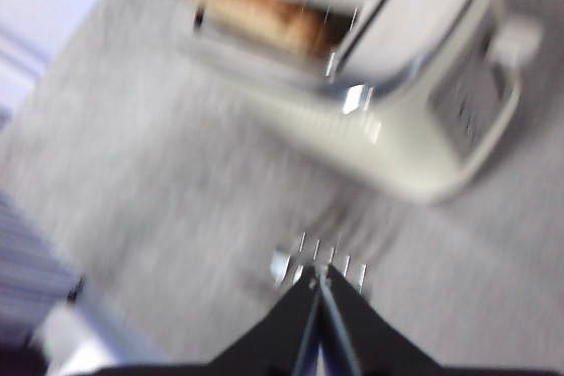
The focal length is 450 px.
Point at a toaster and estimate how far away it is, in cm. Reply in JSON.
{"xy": [408, 102], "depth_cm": 26.8}
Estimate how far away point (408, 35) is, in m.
0.259
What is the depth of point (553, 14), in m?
0.422
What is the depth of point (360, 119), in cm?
27.7
